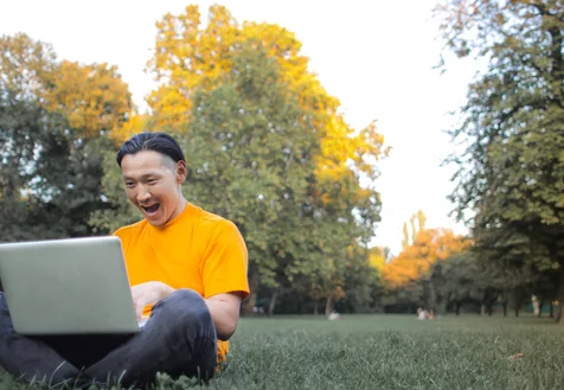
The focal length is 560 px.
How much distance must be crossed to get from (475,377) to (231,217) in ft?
52.7

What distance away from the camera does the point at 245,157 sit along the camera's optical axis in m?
20.1

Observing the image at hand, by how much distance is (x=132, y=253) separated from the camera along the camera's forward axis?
3249mm

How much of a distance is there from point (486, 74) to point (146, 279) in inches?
631

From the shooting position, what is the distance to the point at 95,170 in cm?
2625

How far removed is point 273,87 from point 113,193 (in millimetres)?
7387

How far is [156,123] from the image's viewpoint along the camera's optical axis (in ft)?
66.3

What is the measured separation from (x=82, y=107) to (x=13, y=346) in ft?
79.4

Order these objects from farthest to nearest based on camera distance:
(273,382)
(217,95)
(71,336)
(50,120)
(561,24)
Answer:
(50,120) > (217,95) > (561,24) > (273,382) > (71,336)

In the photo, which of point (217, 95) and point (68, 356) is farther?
point (217, 95)

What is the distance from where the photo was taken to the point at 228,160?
1965cm

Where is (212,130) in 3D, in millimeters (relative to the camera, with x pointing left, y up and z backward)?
(2454, 2263, -19683)

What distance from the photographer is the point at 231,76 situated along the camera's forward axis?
20.7m

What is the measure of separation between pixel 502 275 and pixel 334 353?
22.6 m

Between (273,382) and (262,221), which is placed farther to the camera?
(262,221)

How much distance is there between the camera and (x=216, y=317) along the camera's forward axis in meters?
2.90

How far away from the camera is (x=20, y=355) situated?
280 cm

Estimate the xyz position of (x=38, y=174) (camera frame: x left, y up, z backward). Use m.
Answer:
(11.71, 0.97, -26.65)

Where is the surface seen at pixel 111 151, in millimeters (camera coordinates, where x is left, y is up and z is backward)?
(7165, 1848, -23386)

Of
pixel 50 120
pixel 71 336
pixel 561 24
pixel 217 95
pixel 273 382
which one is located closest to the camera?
pixel 71 336

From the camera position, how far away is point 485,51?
1639cm

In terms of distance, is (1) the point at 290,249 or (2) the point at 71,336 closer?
(2) the point at 71,336

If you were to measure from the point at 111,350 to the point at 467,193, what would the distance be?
16179 mm
